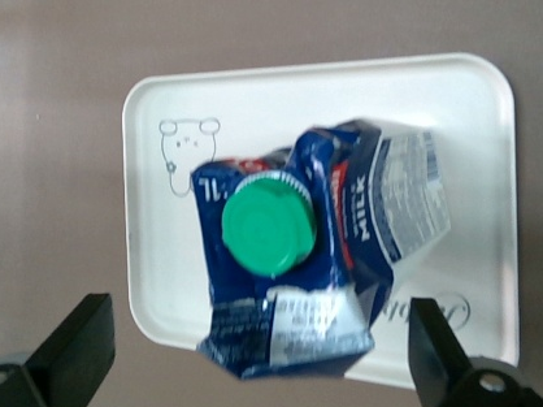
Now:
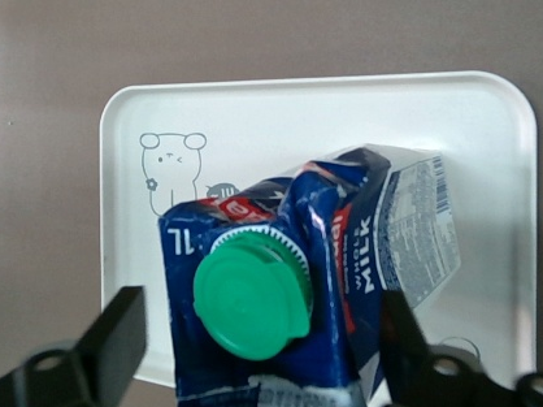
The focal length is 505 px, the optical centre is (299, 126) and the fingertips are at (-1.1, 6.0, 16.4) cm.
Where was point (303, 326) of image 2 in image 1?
[308, 244]
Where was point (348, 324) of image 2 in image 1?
[347, 262]
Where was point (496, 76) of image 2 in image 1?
[478, 57]
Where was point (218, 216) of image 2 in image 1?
[239, 170]
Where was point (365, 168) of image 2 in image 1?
[358, 132]
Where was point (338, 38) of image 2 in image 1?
[336, 28]
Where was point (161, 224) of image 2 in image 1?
[193, 177]
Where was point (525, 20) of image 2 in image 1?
[503, 7]
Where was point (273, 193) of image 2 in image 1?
[282, 158]
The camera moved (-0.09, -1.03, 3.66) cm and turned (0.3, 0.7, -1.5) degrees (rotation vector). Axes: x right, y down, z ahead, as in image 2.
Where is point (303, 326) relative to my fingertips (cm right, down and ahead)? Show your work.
Same point in image 1: (308, 244)
Lens distortion: small
Corrected for the turn = (308, 244) rotated by (-0.3, -0.7, 1.5) degrees = (299, 247)
Shift in y = 247 - 326 = -79 px
Pixels from centre = 247 - 126 = 121 px
Depth = (focal length * move down - pixels from centre * move ahead) / shift = (505 * (-1.03) - 121 * 3.66) / (-79) = (-520.15 - 442.86) / (-79) = -963.01 / (-79) = 12.2 cm
Right of the camera = (x - centre x) * depth / focal length = (303 - 299) * 12.2 / 505 = 0.1 cm
Down from the camera = (y - centre y) * depth / focal length = (326 - 126) * 12.2 / 505 = 4.8 cm
Offset = (right, down, depth) - fingertips = (0.1, 4.8, 12.2) - (-1.1, 6.0, 16.4) = (1.2, -1.2, -4.2) cm
Would the fingertips close on that exact spot? maybe
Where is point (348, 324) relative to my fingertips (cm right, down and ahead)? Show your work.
Same point in image 1: (347, 262)
Lens distortion: small
Corrected for the turn = (347, 262) rotated by (-0.3, -0.7, 1.5) degrees = (337, 266)
Shift in y = 266 - 324 = -58 px
Pixels from centre = 266 - 126 = 140 px
Depth = (focal length * move down - pixels from centre * move ahead) / shift = (505 * (-1.03) - 140 * 3.66) / (-58) = (-520.15 - 512.4) / (-58) = -1032.55 / (-58) = 17.8 cm
Right of the camera = (x - centre x) * depth / focal length = (348 - 299) * 17.8 / 505 = 1.7 cm
Down from the camera = (y - centre y) * depth / focal length = (324 - 126) * 17.8 / 505 = 7.0 cm
Offset = (right, down, depth) - fingertips = (1.7, 7.0, 17.8) - (-1.1, 6.0, 16.4) = (2.8, 1.0, 1.4) cm
Would the fingertips close on that exact spot? maybe
